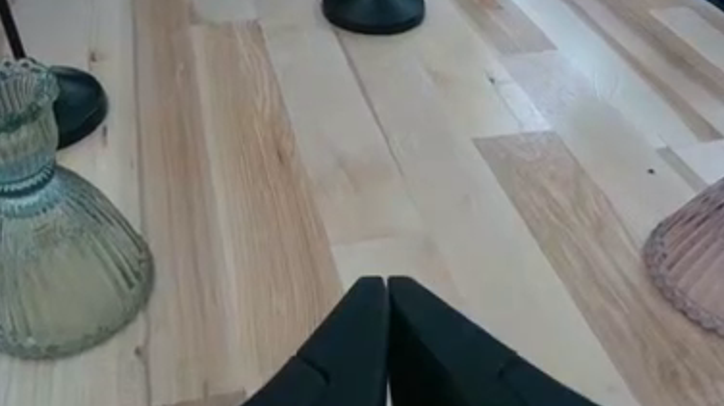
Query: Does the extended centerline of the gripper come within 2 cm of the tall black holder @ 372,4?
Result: No
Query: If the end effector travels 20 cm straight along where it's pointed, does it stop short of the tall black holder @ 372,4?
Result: Yes
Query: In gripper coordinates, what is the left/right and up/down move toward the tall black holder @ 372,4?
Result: 1.4 cm right, 3.7 cm up
